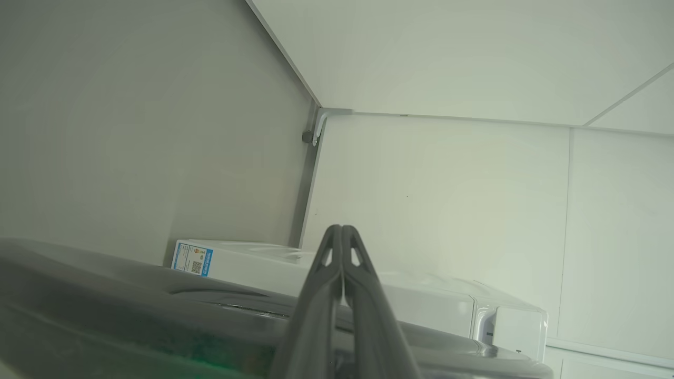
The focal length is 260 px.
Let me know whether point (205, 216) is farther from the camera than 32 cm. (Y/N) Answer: Y
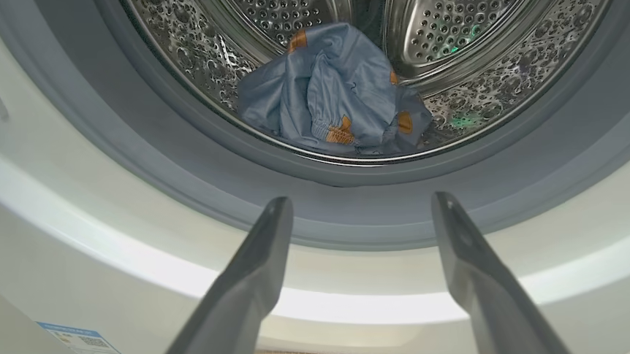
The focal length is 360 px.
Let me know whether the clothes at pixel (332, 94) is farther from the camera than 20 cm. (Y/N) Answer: Y
